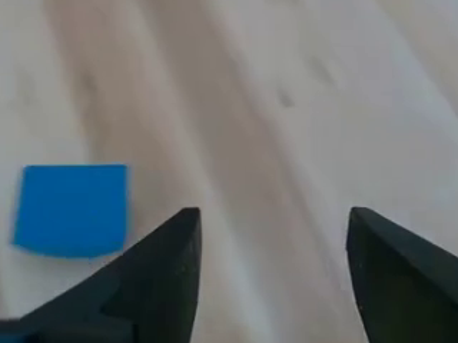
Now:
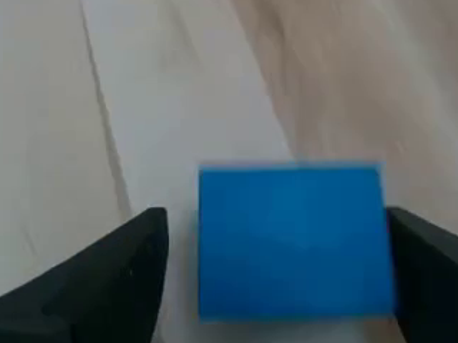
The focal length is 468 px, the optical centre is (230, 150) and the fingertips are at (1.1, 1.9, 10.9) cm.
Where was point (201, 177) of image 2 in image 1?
[25, 172]
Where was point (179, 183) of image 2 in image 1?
[12, 177]
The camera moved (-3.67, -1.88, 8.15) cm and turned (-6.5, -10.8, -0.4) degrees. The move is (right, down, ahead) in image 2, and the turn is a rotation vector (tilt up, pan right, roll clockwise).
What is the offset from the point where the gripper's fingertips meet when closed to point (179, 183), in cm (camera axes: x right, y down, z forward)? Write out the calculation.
In image 1: (12, 177)
Lens distortion: small
Corrected for the turn = (12, 177) rotated by (6.5, 10.8, 0.4) degrees = (112, 123)
Disparity in x = 112 - 179 = -67 px
Pixels from centre = 112 - 230 = -118 px
Depth = (focal length × move right - pixels from centre × move ahead) / disparity = (468 × (-3.67) - (-118) × 8.15) / (-67) = (-1717.56 - (-961.7)) / (-67) = -755.86 / (-67) = 11.3 cm
Right of the camera = (x - centre x) × depth / focal length = (179 - 230) × 11.3 / 468 = -1.2 cm
Down from the camera = (y - centre y) × depth / focal length = (183 - 150) × 11.3 / 468 = 0.8 cm
From the fingertips = (right, down, depth) - fingertips = (-1.2, 0.8, 11.3) - (1.1, 1.9, 10.9) = (-2.3, -1.1, 0.4) cm
Between the fingers? maybe
